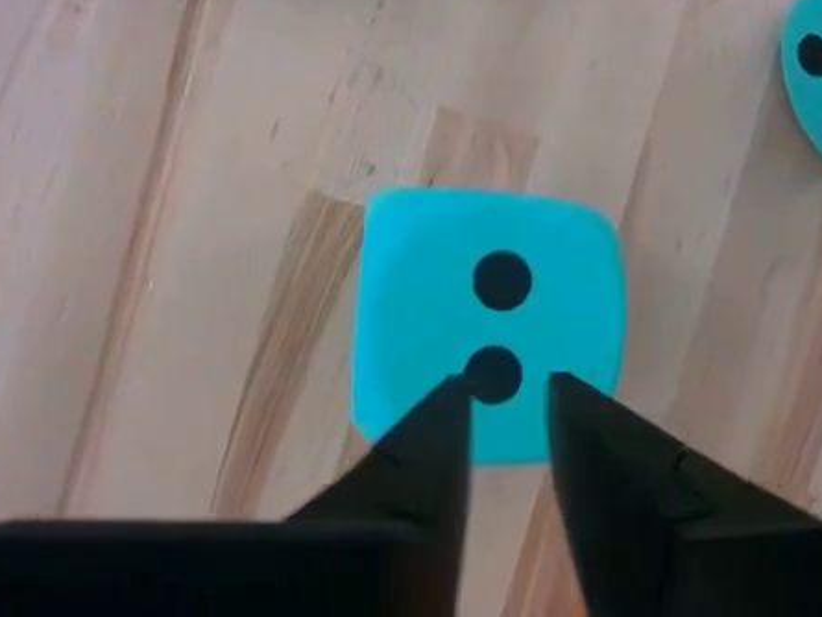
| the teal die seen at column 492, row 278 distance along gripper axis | 0.06 meters |
